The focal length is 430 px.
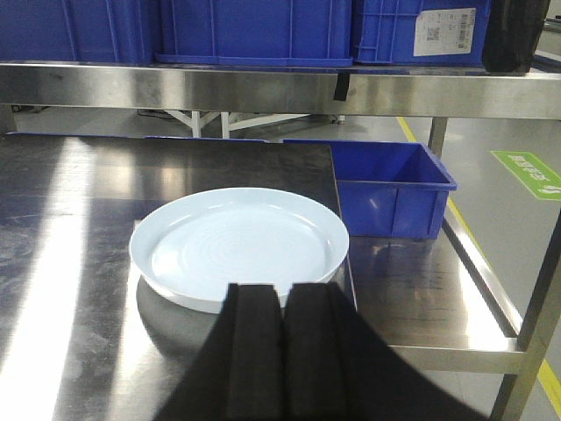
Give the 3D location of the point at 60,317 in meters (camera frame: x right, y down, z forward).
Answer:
(-0.155, 0.086, 0.307)

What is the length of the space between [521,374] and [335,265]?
0.658 m

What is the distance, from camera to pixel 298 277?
1.139ft

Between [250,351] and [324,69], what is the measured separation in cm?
57.9

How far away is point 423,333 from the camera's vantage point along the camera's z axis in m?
0.856

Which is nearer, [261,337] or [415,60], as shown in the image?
[261,337]

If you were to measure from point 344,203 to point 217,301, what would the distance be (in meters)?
0.868

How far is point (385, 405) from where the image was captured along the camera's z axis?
70 mm

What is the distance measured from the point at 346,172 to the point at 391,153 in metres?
0.145

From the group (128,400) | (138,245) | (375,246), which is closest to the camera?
(128,400)

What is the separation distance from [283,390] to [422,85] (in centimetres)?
58.4

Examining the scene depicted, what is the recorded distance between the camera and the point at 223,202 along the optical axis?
447 millimetres

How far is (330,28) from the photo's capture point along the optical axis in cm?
74.5

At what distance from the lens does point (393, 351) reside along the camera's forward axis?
0.294ft

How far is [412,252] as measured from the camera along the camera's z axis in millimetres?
1109

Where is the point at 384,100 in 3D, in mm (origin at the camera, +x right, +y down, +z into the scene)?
(144, -132, 611)

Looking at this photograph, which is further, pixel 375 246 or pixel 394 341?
pixel 375 246

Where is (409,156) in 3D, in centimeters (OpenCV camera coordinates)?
(39.2, -11.6, 133.1)

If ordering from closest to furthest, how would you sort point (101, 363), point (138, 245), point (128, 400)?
point (128, 400) → point (101, 363) → point (138, 245)

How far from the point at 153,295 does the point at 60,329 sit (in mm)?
64

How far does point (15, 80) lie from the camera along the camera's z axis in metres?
0.633

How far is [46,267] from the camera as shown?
1.182 ft

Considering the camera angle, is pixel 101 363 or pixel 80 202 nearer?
pixel 101 363
